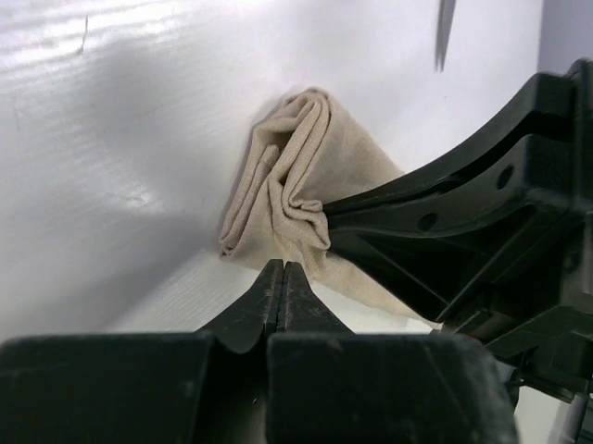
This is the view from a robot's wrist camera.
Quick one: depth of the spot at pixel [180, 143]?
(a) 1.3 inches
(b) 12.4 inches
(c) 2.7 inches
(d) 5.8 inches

(d) 5.8 inches

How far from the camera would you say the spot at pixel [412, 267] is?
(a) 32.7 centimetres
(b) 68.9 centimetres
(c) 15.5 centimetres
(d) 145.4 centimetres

(c) 15.5 centimetres

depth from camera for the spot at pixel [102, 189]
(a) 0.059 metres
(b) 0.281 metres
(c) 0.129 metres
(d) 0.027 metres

(c) 0.129 metres

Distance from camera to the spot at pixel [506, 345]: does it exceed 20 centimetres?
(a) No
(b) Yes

(a) No

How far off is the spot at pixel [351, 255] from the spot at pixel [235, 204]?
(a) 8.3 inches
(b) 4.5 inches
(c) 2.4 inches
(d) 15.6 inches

(c) 2.4 inches

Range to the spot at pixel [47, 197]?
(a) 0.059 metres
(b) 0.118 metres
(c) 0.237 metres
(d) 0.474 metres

(b) 0.118 metres

